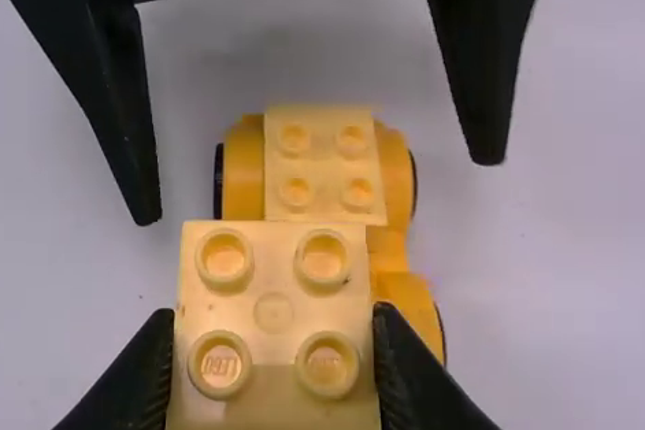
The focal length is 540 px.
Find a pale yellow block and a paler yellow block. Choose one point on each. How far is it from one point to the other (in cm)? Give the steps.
Pale yellow block: pixel (323, 174), depth ≈ 14.4 cm
Paler yellow block: pixel (274, 340), depth ≈ 8.4 cm
Difference in the image plane ≈ 2.6 cm
Depth difference = 14.4 − 8.4 = 6.0 cm
Total distance = √(difference in the image plane² + depth difference²) = √(2.6² + 6.0²) = 6.5 cm
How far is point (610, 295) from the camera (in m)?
0.172
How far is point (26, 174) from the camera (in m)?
0.185
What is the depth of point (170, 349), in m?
0.079
